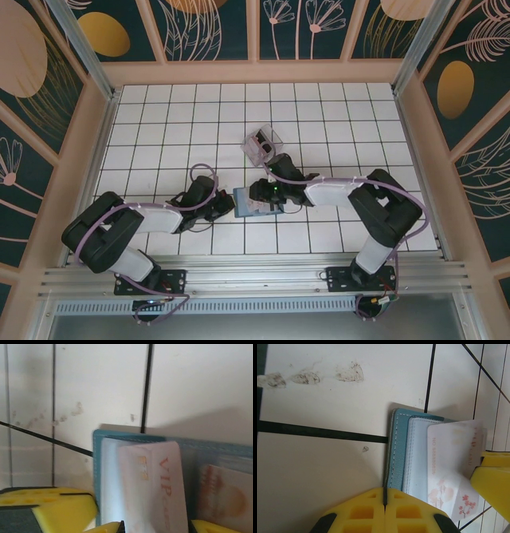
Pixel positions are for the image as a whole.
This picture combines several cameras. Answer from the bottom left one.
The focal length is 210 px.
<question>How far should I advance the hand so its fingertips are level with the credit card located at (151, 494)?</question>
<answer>Approximately 10 mm.</answer>
